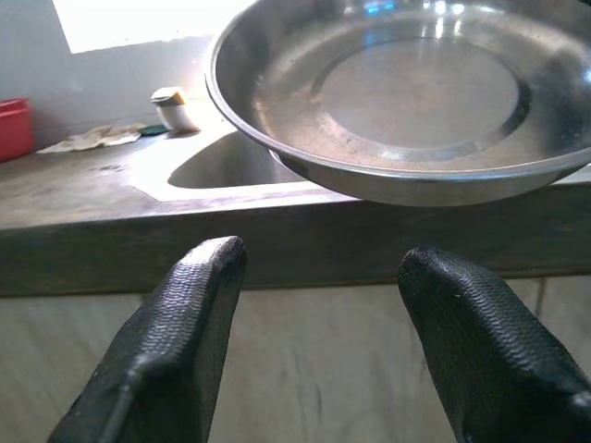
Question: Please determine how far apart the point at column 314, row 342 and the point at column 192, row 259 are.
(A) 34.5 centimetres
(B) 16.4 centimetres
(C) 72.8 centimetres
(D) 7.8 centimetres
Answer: A

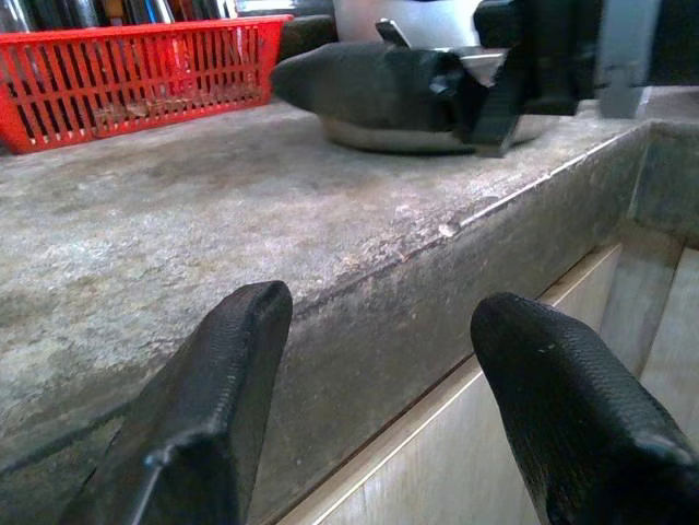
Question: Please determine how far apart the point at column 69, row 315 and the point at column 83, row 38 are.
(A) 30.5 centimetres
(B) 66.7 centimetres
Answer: A

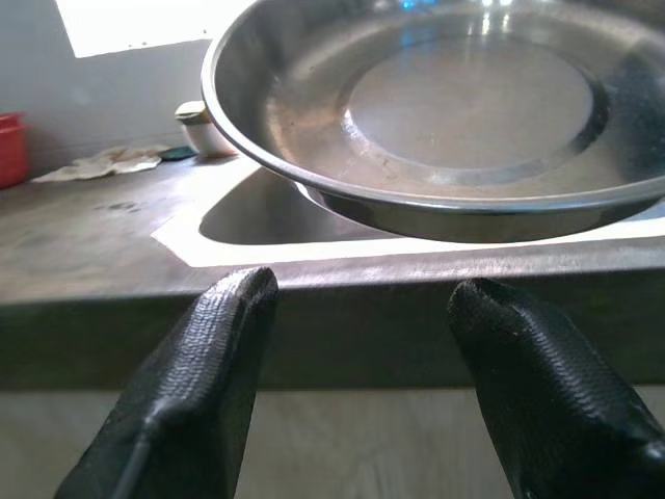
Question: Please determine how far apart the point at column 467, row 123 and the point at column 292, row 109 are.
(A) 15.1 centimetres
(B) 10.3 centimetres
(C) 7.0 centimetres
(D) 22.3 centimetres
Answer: C

